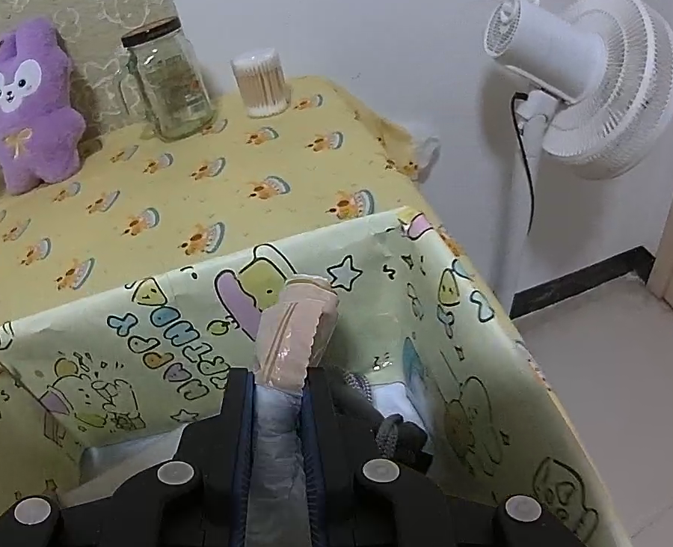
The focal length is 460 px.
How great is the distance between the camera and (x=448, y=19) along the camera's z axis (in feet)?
2.030

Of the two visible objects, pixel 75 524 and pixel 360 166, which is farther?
pixel 360 166

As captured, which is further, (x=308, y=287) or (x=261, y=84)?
(x=261, y=84)

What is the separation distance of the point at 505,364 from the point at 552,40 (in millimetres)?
535

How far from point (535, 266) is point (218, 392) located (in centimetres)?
99.8

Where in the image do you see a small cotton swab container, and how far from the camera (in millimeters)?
(259, 84), 496 millimeters

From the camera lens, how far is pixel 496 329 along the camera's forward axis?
0.124 metres

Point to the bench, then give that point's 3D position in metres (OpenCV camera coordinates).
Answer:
[202,194], at (-0.120, -0.072, 0.400)

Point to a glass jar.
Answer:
(170, 81)

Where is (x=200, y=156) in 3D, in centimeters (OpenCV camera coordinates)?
(-14.2, -12.4, 46.2)

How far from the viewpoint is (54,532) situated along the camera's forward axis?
0.058m

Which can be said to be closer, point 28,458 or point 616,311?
point 28,458

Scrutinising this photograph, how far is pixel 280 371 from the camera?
114 mm

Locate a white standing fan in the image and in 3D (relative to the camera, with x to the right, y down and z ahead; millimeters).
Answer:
[591,81], at (348, -249, 510)

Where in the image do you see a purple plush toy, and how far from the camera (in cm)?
[30, 111], 44.5 cm

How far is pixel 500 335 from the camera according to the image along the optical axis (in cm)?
12.2

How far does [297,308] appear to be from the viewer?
0.125 m

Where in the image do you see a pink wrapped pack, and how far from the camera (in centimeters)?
(295, 342), 11.8 centimeters

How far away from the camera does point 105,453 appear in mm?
198

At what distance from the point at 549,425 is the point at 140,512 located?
3.64 inches

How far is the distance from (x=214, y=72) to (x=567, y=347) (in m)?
1.020

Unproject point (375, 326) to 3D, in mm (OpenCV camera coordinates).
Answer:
(17, 22, 195)

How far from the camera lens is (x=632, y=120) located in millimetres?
453
